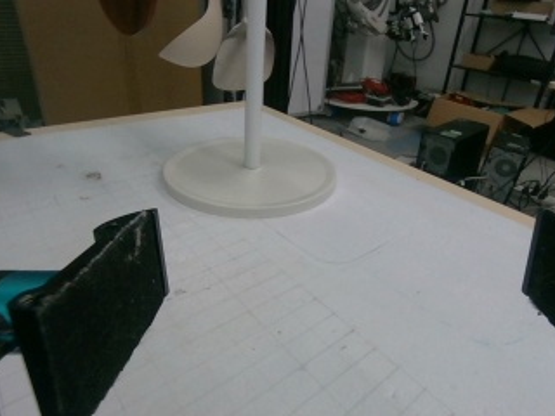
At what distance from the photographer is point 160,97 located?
6.306 feet

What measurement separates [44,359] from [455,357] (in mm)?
251

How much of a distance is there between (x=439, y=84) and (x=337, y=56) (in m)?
0.915

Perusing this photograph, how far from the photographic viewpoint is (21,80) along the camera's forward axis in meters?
2.220

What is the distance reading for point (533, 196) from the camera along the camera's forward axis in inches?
69.95

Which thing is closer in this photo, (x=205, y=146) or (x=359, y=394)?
(x=359, y=394)

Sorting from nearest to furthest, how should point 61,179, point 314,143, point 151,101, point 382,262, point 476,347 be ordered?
point 476,347 → point 382,262 → point 61,179 → point 314,143 → point 151,101

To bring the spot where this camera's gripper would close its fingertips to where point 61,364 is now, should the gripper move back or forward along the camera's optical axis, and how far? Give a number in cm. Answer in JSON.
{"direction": "back", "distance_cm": 5.5}

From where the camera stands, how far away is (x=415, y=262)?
12.92 inches

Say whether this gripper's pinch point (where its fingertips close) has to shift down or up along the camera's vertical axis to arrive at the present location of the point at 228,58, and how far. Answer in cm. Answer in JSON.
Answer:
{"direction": "up", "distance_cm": 17.5}

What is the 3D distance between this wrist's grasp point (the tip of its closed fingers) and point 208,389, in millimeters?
156

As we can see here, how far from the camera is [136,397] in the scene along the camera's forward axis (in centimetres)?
21.4

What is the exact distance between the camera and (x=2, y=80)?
7.156 feet

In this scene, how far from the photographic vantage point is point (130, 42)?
1.745 m

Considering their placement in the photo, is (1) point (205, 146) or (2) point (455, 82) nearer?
(1) point (205, 146)

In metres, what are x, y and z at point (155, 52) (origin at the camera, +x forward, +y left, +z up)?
(1.821, 0.575, 0.736)

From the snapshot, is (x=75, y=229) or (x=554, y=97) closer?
(x=75, y=229)

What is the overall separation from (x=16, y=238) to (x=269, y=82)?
130.5 cm

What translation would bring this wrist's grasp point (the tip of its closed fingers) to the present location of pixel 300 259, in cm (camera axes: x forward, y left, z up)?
(21.6, -0.4, -3.8)

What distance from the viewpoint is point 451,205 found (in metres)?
0.427

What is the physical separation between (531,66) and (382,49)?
3.652 ft

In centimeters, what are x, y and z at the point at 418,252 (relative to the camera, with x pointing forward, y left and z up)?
(34.2, -13.2, -4.1)

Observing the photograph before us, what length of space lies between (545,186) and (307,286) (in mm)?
2177

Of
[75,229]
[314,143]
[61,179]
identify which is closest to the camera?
[75,229]

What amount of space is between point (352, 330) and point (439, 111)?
8.276 feet

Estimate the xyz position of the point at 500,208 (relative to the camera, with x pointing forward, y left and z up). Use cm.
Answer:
(42.4, -26.2, -0.1)

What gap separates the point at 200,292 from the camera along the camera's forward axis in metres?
0.288
